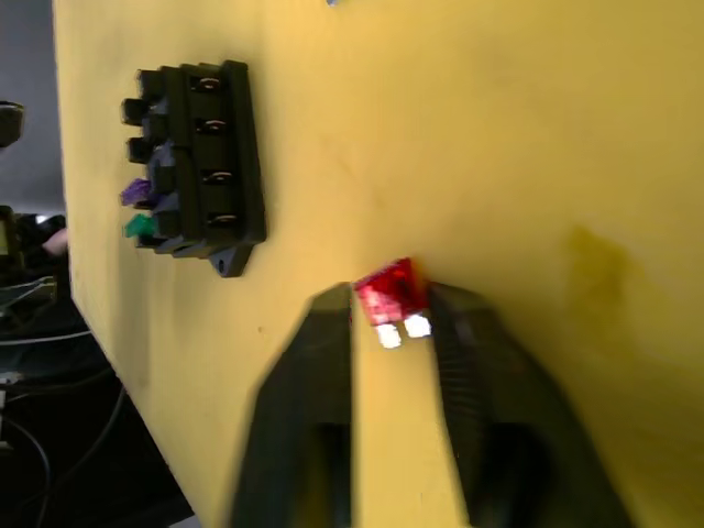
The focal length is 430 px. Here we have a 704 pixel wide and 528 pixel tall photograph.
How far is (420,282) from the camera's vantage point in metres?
0.10

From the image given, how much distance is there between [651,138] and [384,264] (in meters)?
0.06

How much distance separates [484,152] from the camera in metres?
0.09

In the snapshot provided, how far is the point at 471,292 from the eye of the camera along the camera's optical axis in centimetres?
9.0

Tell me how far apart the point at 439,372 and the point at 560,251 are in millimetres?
33

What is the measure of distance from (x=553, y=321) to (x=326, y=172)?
0.08 meters

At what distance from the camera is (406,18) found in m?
0.10

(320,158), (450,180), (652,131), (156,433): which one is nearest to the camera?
(652,131)

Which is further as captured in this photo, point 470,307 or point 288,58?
point 288,58

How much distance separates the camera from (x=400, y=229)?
0.11 metres

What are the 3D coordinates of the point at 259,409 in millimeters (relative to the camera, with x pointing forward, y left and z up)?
(65, 14, -22)

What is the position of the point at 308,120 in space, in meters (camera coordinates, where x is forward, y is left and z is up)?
(0.133, 0.014, 0.044)

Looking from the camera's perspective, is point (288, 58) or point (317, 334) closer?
point (317, 334)

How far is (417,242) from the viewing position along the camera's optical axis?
102mm

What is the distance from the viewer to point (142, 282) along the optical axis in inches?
11.05

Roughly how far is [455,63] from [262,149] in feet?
0.28

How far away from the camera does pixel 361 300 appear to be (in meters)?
0.11

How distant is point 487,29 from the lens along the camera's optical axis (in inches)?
3.30

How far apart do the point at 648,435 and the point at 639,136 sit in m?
0.05

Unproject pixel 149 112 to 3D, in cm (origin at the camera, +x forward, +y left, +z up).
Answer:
(15.6, 7.5, 5.5)

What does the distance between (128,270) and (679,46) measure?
325 millimetres

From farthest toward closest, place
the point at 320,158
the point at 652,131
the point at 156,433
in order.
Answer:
the point at 156,433 > the point at 320,158 > the point at 652,131

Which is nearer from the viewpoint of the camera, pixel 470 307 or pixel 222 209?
pixel 470 307
